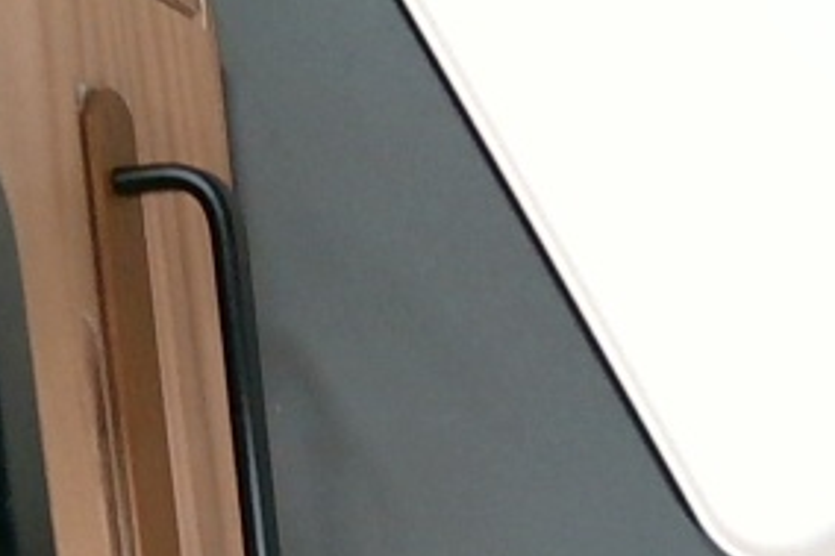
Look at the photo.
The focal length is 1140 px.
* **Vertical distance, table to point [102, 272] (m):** 0.150
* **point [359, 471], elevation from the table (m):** 0.000
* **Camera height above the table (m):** 0.419
